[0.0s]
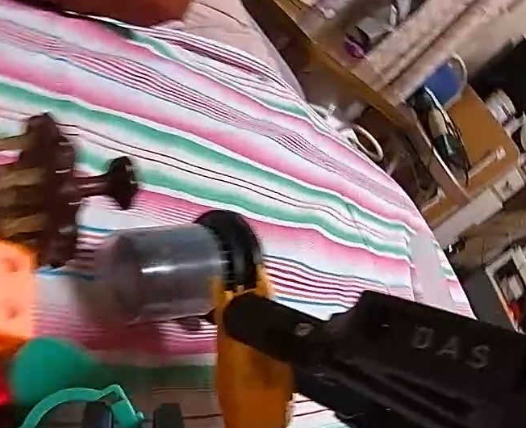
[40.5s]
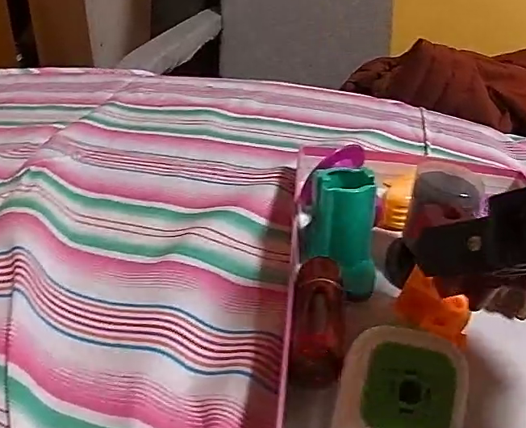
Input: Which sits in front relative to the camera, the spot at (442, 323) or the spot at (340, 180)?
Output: the spot at (442, 323)
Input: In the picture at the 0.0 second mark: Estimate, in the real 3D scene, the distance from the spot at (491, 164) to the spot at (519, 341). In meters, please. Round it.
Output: about 2.27 meters
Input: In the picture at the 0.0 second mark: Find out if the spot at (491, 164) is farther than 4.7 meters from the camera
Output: no
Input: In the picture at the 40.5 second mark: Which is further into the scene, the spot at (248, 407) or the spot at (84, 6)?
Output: the spot at (84, 6)
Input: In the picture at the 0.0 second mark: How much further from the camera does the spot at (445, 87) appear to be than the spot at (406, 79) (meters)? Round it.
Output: about 0.29 meters
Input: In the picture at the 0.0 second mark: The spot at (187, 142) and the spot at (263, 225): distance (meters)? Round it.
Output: about 0.08 meters
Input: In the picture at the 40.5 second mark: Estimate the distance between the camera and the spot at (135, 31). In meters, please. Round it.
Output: about 1.43 meters
